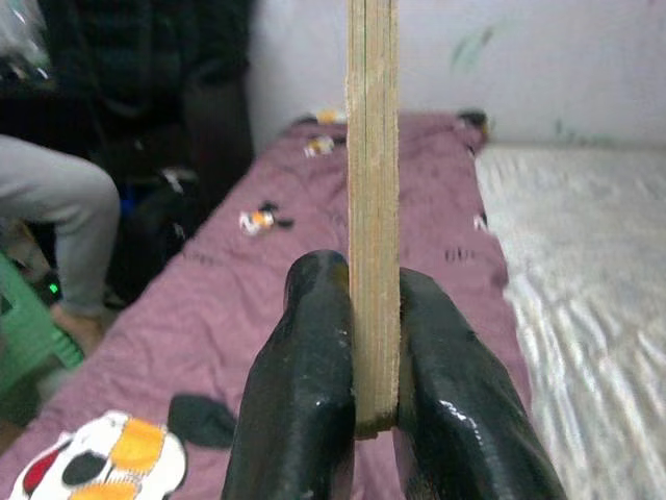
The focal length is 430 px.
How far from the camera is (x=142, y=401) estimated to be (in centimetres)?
53.3

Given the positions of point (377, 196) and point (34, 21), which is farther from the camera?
point (34, 21)

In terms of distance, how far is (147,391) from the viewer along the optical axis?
1.796 feet

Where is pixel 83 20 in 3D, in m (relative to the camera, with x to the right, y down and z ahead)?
(-0.578, -0.521, 0.986)

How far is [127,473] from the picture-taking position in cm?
45.2

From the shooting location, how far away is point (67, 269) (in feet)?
3.157

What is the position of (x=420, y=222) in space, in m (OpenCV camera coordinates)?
(0.174, -0.049, 0.861)

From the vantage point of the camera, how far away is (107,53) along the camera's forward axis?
39.70 inches

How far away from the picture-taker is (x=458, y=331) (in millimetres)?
68

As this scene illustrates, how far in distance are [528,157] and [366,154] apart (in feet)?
4.105

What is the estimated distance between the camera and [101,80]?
1046mm

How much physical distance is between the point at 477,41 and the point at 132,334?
1.125m

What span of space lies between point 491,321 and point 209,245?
0.552 metres

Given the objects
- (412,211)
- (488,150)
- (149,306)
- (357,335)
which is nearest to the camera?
(357,335)

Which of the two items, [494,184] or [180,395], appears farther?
[494,184]

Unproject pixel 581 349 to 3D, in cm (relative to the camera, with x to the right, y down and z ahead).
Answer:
(34.0, 14.2, 58.4)

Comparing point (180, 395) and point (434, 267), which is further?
point (434, 267)

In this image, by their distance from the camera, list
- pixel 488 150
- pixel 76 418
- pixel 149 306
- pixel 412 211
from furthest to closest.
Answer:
1. pixel 488 150
2. pixel 412 211
3. pixel 149 306
4. pixel 76 418

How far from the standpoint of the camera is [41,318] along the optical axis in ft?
3.349

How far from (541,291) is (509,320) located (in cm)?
11.7

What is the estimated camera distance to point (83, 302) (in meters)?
1.020

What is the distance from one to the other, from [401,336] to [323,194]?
0.927 m

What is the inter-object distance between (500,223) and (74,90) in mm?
1083
